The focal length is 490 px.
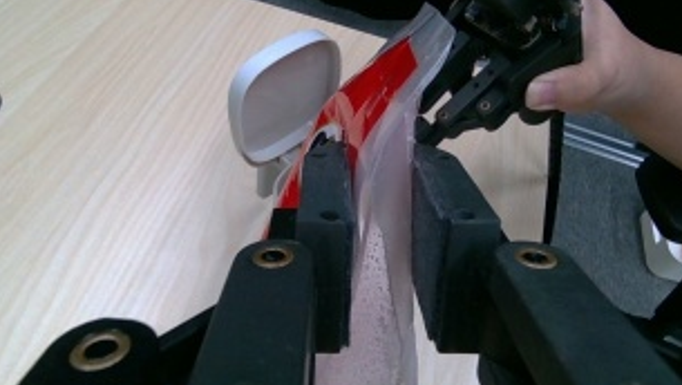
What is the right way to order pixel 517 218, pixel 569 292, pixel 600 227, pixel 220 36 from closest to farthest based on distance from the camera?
1. pixel 569 292
2. pixel 517 218
3. pixel 220 36
4. pixel 600 227

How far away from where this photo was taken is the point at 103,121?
1.423 feet

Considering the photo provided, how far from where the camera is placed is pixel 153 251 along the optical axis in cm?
37.3

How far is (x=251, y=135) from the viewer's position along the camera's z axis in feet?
0.907

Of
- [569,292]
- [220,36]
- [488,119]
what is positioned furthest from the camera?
[220,36]

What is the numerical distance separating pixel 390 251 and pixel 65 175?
1.253ft

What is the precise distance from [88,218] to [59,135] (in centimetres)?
9.2

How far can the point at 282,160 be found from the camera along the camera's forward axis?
30.6 cm

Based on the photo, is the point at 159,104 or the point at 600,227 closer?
the point at 159,104

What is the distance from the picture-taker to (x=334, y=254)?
8.4 cm

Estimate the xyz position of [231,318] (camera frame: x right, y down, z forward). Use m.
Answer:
(-0.014, 0.016, 0.063)

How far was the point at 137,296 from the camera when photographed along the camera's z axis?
1.158ft

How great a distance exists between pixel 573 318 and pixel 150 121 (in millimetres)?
435

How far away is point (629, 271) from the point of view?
1135mm

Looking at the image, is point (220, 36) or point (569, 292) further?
point (220, 36)

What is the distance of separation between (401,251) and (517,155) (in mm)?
395

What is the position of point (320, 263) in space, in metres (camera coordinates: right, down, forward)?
(-0.003, 0.012, 0.085)

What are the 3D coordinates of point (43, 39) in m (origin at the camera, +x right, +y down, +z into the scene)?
(-0.297, -0.153, 0.481)

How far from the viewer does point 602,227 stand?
119.1cm

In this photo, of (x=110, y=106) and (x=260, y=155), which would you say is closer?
(x=260, y=155)

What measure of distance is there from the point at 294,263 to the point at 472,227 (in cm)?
3.0

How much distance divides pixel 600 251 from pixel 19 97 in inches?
46.57

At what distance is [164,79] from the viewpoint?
0.469 metres
